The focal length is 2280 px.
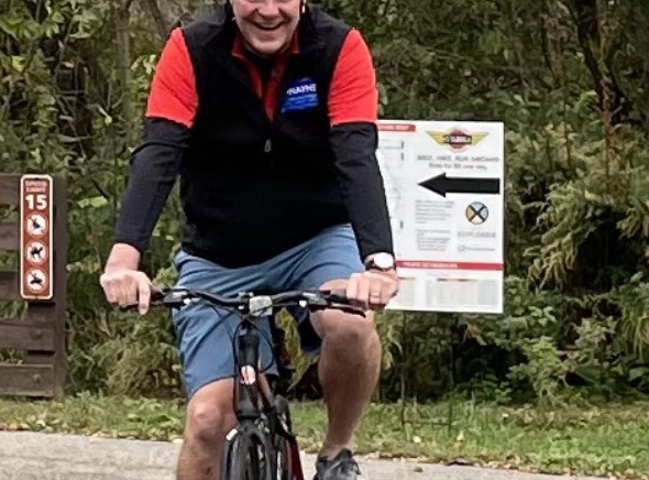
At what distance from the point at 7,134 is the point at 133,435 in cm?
517

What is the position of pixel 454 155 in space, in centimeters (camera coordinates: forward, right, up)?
(1287, 73, 47)

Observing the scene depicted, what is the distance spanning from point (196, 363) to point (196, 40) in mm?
885

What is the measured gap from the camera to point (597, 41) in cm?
2168

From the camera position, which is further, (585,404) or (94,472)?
(585,404)

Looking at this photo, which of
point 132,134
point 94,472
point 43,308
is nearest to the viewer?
point 94,472

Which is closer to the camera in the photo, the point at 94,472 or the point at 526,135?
the point at 94,472

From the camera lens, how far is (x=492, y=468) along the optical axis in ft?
40.3

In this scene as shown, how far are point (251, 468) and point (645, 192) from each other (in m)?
11.0

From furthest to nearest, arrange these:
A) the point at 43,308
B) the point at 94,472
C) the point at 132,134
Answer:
the point at 132,134 > the point at 43,308 > the point at 94,472

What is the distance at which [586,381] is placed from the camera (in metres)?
16.4

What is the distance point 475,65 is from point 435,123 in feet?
30.3

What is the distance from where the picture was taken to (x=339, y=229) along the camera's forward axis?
6.51 m

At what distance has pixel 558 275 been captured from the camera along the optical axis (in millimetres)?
16408

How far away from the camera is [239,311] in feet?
19.6

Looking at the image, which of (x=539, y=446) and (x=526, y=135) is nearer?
(x=539, y=446)

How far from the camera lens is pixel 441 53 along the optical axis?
21.8 metres

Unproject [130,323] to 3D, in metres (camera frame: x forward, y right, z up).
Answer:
(17.06, -1.45, -0.62)

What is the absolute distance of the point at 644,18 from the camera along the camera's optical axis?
2272 centimetres

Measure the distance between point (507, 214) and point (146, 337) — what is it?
2799 mm

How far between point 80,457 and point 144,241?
631 centimetres

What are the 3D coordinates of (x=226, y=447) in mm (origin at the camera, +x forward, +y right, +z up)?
(5925, -256, -539)

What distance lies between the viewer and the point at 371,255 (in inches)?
240
